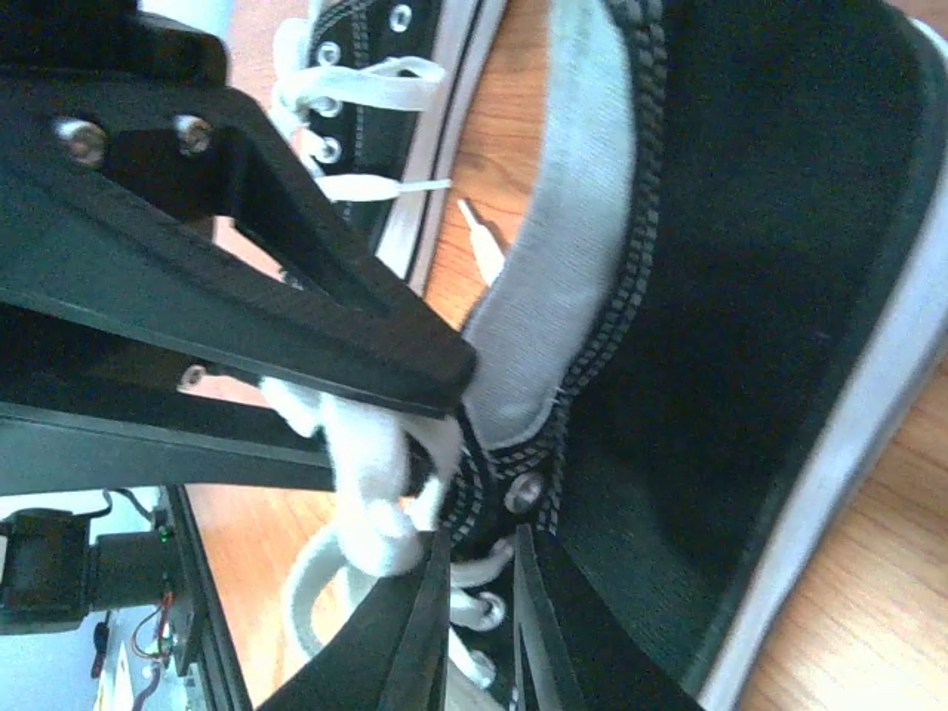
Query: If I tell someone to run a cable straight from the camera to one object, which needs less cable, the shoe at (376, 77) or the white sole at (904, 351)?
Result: The white sole
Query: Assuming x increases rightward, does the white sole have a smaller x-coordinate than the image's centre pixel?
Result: No
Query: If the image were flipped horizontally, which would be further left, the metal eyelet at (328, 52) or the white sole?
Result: The white sole
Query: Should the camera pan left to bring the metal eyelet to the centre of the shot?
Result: Yes
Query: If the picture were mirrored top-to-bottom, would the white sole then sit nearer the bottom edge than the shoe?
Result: No
